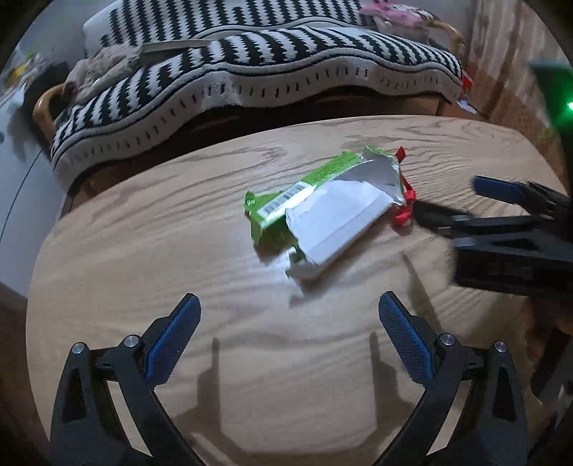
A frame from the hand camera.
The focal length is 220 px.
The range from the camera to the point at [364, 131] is 0.233 m.
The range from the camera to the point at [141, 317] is 0.137 m.
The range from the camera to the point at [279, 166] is 0.206 m.
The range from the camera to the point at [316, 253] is 0.128 m.
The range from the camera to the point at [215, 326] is 0.136 m.
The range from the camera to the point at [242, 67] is 0.425 m.
